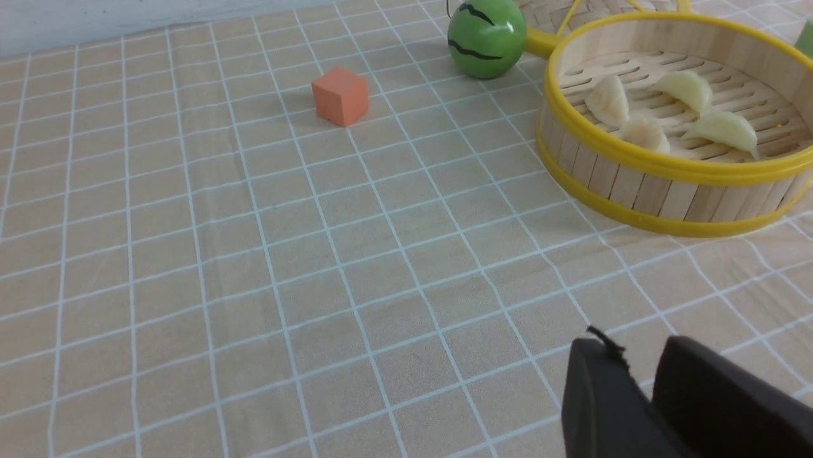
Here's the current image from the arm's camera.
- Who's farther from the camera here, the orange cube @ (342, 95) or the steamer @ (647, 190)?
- The orange cube
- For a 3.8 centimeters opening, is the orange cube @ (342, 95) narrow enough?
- No
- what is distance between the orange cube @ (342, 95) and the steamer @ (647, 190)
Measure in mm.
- ~262 millimeters
